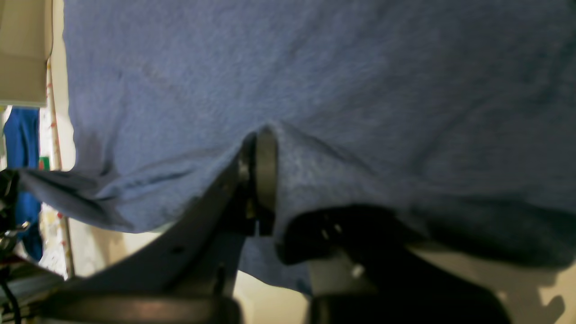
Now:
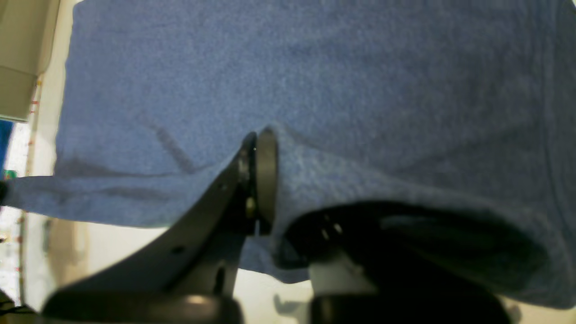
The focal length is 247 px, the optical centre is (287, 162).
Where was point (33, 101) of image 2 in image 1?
[47, 84]
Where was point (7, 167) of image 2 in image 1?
[40, 155]
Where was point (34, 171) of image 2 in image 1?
[61, 151]
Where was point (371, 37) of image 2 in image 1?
out of view
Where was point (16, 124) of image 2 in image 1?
[39, 112]
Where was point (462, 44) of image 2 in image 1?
out of view
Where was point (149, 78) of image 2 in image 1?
[129, 18]
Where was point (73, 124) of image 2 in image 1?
[80, 93]
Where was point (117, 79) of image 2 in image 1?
[104, 33]
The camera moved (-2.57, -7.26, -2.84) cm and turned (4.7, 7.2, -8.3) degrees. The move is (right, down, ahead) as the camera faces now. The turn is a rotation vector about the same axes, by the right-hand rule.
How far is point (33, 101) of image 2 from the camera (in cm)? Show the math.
In image 1: (47, 84)
Lens distortion: small
Without the rotation = (47, 84) rotated by (-4.7, -7.2, 8.3) degrees = (2, 57)
Shift in y = 57 - 101 = -44 px
Pixels from centre = 57 - 162 = -105 px
Depth = (focal length * move down - pixels from centre * move ahead) / shift = (247 * (-7.26) - (-105) * (-2.84)) / (-44) = (-1793.22 - 298.2) / (-44) = -2091.42 / (-44) = 47.5 cm
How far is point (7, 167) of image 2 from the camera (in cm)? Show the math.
In image 1: (40, 155)
Lens distortion: too large to triangulate
Depth by eye ≈ 50.5 cm
